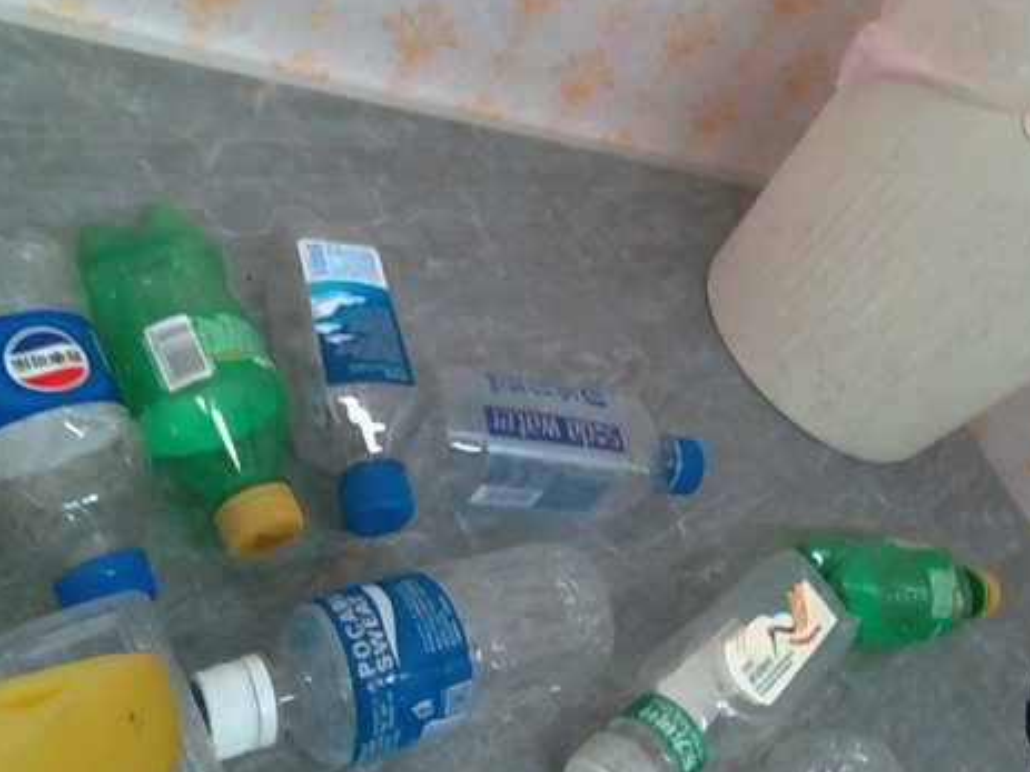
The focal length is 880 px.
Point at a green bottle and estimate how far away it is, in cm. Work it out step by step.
Position in the image: (192, 368)
Endpoints: (130, 407), (265, 350)
Apparent span = √((265 − 130)² + (407 − 350)²) = 147 px
True span ≈ 5.5 cm
Distance = focal length × true span / apparent span = 880 × 5.5 / 147 = 32.9 cm
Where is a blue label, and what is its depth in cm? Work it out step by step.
Position in the image: (401, 630)
Endpoints: (382, 581), (420, 739)
Apparent span = √((420 − 382)² + (739 − 581)²) = 163 px
True span ≈ 5.7 cm
Distance = focal length × true span / apparent span = 880 × 5.7 / 163 = 30.8 cm
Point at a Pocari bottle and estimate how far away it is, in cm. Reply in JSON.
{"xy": [332, 312], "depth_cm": 39.7}
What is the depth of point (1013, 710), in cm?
54.6
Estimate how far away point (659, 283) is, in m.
0.644
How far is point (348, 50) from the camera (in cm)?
61.6
